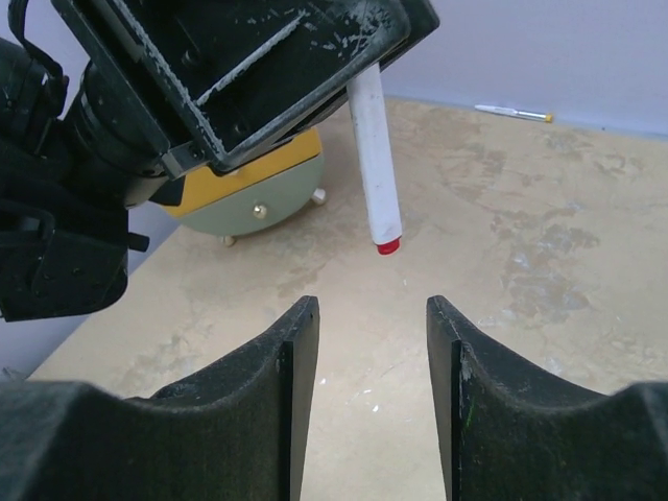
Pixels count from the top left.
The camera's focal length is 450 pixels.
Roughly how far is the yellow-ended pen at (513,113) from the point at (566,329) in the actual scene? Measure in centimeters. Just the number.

37.6

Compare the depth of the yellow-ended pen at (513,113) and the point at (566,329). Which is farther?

yellow-ended pen at (513,113)

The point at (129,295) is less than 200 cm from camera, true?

yes

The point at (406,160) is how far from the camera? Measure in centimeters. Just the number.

68.6

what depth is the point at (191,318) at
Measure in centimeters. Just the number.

64.0

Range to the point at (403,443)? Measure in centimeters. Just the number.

43.2

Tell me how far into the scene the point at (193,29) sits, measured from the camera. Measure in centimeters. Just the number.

16.6

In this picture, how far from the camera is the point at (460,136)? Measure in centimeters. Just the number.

67.8

